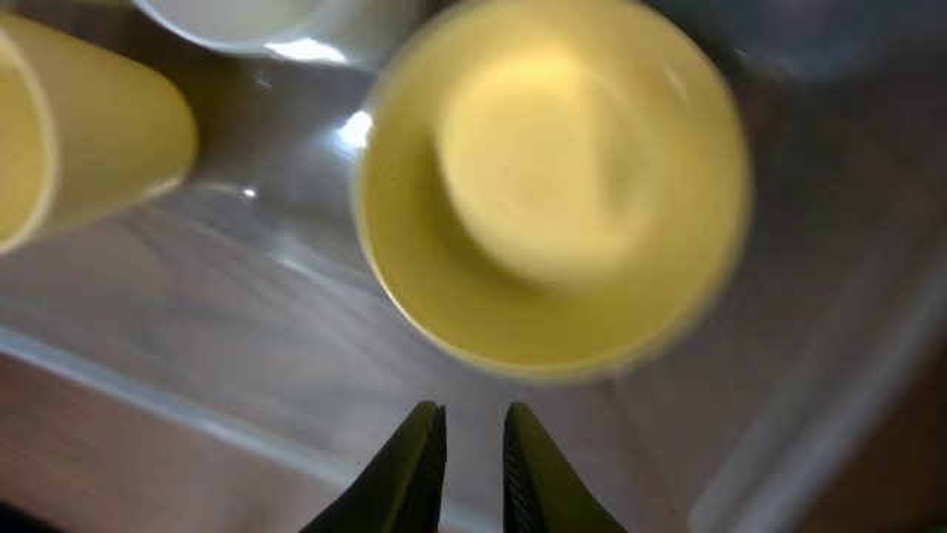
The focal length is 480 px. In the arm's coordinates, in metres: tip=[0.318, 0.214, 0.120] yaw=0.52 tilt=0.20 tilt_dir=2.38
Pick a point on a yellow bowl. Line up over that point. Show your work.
Yellow bowl: at (534, 330)
Going straight down, the gripper lands at: (484, 297)
Error right in the image ≈ 0.020 m
Error up in the image ≈ -0.011 m
Image right, in the arm's axes = (cos(yaw), sin(yaw)) = (cos(0.52), sin(0.52)) = (0.868, 0.497)
Image up, in the arm's axes = (-sin(yaw), cos(yaw)) = (-0.497, 0.868)
Move = error right × image right + error up × image up = 0.020 × (0.868, 0.497) + (-0.011) × (-0.497, 0.868) = (0.023, 0.000) m
Target = tip + move = (0.318, 0.214) + (0.023, 0.000) = (0.341, 0.214) m
Length of the move = √(0.023² + 0.000²) = 0.023 m
Already lined up (within 0.02 m)? 0.023 ≥ 0.02, so no
